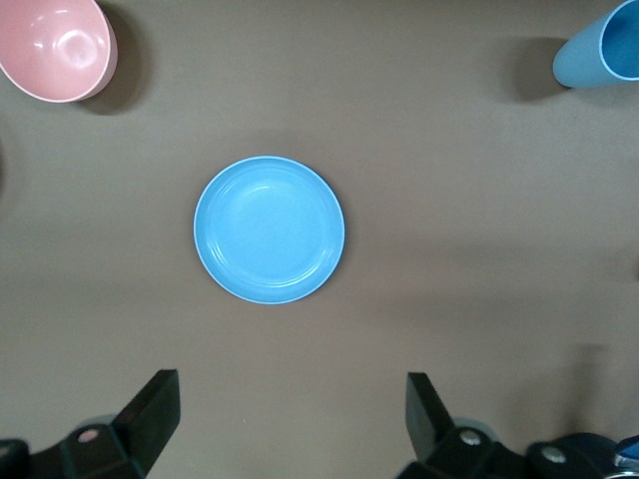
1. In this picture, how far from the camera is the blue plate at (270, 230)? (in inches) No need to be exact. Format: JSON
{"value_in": 21}
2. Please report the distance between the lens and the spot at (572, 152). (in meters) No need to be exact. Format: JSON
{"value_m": 0.51}
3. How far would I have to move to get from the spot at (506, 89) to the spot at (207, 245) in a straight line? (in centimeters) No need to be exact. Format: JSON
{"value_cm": 44}
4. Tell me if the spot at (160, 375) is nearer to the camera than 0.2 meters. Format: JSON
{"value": true}
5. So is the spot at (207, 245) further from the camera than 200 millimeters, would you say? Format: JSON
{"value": true}
